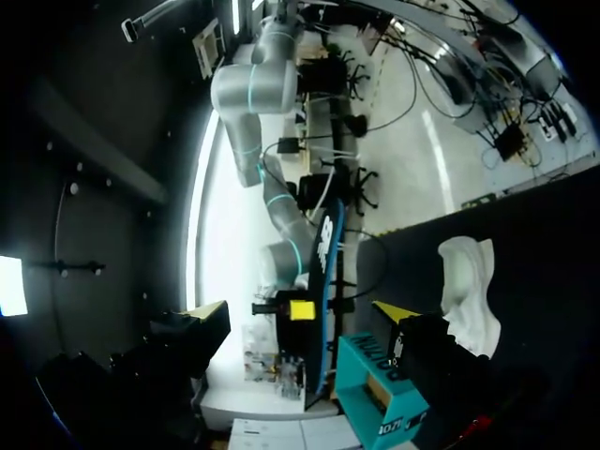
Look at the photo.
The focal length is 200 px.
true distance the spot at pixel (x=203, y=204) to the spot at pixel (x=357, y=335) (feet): 10.9
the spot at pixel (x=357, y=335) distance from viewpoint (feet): 2.2
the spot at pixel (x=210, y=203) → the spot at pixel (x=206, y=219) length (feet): 1.0
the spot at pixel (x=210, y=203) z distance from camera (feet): 10.6
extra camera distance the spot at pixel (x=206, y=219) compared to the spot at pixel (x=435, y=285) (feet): 9.1
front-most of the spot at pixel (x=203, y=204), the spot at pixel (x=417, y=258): spot at pixel (x=417, y=258)
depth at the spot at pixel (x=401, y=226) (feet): 5.7
